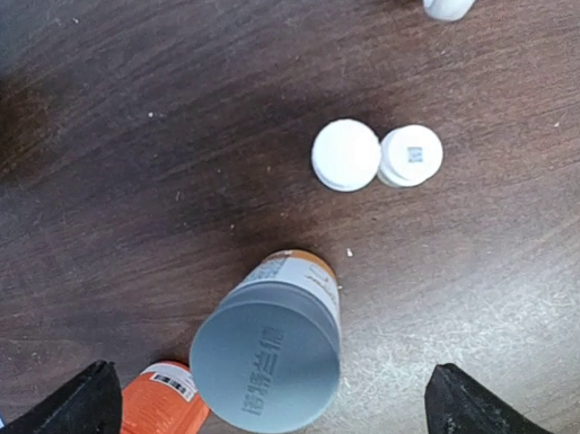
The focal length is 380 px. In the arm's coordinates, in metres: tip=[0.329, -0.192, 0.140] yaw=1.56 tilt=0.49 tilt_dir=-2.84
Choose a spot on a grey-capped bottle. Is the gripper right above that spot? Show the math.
Grey-capped bottle: pixel (263, 364)
Where the gripper would land: (285, 361)
Offset right in the picture ≈ -0.007 m
Offset up in the picture ≈ -0.002 m
Picture right, in the arm's axes = (cos(yaw), sin(yaw)) = (cos(1.56), sin(1.56)) = (0.011, 1.000)
Picture up, in the arm's axes = (-sin(yaw), cos(yaw)) = (-1.000, 0.011)
Move = offset right · picture right + offset up · picture up = -0.007 · (0.011, 1.000) + (-0.002) · (-1.000, 0.011) = (0.002, -0.007) m
Goal = tip + move = (0.329, -0.192) + (0.002, -0.007) = (0.331, -0.199) m
Distance to move = √(0.002² + (-0.007)²) = 0.007 m
Lined up (within 0.02 m)? 0.007 < 0.02, so yes
